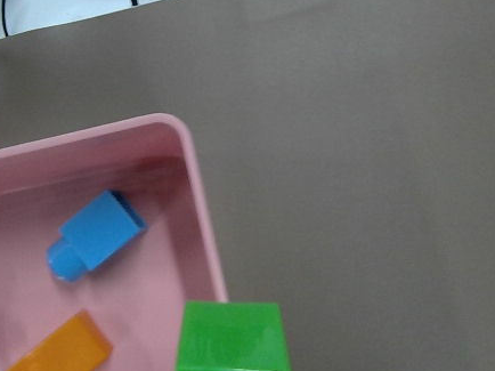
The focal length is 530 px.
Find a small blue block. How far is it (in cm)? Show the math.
Location: (108, 222)
Endpoints: (73, 216), (106, 257)
Apparent size = √((106 - 73)² + (257 - 216)²) = 53 px
Physical size ≈ 3.1 cm
Distance = focal length × physical size / apparent size = 530 × 3.1 / 53 = 31.0 cm
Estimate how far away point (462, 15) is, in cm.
32.5
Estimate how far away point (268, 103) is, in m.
0.334
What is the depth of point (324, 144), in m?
0.328
